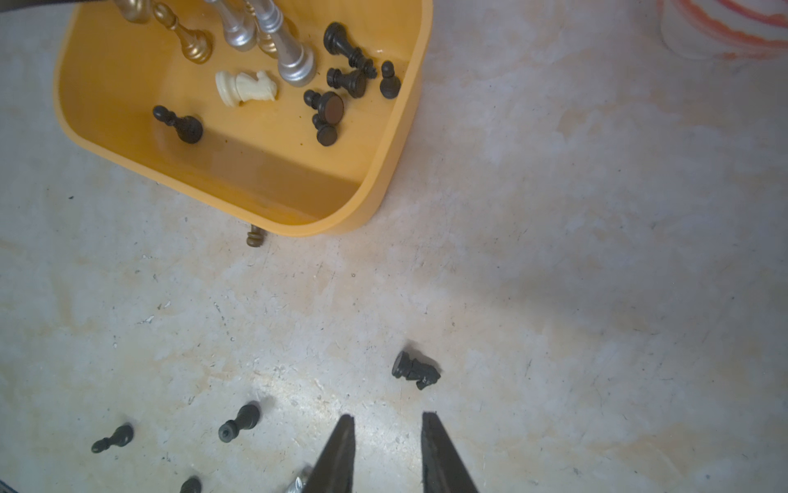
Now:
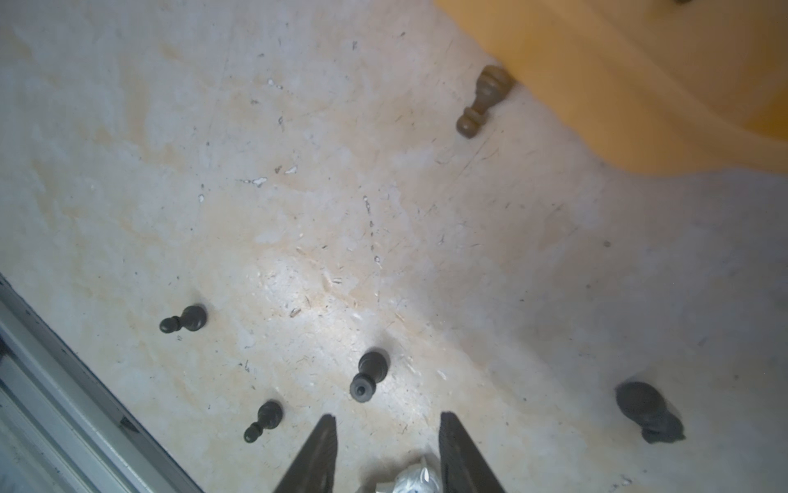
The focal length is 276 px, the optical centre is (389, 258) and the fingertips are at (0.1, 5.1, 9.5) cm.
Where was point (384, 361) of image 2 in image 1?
[255, 408]
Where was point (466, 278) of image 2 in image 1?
[287, 329]
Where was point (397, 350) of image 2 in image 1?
[262, 396]
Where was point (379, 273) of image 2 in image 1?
[236, 348]
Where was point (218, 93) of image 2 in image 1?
[114, 274]
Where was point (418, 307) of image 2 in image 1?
[265, 360]
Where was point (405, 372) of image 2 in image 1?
[271, 410]
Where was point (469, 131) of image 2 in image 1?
[255, 244]
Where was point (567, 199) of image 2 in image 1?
[323, 258]
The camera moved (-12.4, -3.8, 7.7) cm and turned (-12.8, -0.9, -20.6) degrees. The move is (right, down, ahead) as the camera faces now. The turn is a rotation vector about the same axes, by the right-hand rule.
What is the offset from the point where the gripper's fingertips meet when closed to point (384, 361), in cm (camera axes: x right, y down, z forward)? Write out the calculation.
In image 1: (255, 408)
Lens distortion: small
Corrected for the turn = (255, 408) rotated by (12.8, 0.9, 20.6) degrees = (239, 286)
Parallax in x = 239 − 384 = -145 px
Pixels from centre = 239 − 389 = -150 px
Depth = (focal length × move right − pixels from centre × move ahead) / parallax = (276 × (-12.4) − (-150) × 7.7) / (-145) = (-3422.4 − (-1155)) / (-145) = -2267.4 / (-145) = 15.6 cm
Right of the camera ≈ -0.3 cm
Down from the camera ≈ 5.4 cm
Offset = (right, down, depth) − fingertips = (-0.3, 5.4, 15.6) − (0.1, 5.1, 9.5) = (-0.4, 0.3, 6.1) cm
Between the fingers? no
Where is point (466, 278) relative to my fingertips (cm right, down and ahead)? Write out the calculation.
In image 1: (287, 329)
Lens distortion: small
Corrected for the turn = (287, 329) rotated by (12.8, 0.9, 20.6) degrees = (286, 229)
Parallax in x = 286 − 466 = -180 px
Pixels from centre = 286 − 389 = -103 px
Depth = (focal length × move right − pixels from centre × move ahead) / parallax = (276 × (-12.4) − (-103) × 7.7) / (-180) = (-3422.4 − (-793.1)) / (-180) = -2629.3 / (-180) = 14.6 cm
Right of the camera = (x − centre x) × depth / focal length = (466 − 389) × 14.6 / 276 = 4.1 cm
Down from the camera = (y − centre y) × depth / focal length = (278 − 258) × 14.6 / 276 = 1.1 cm
Offset = (right, down, depth) − fingertips = (4.1, 1.1, 14.6) − (0.1, 5.1, 9.5) = (4.0, -4.0, 5.1) cm
Between the fingers? no
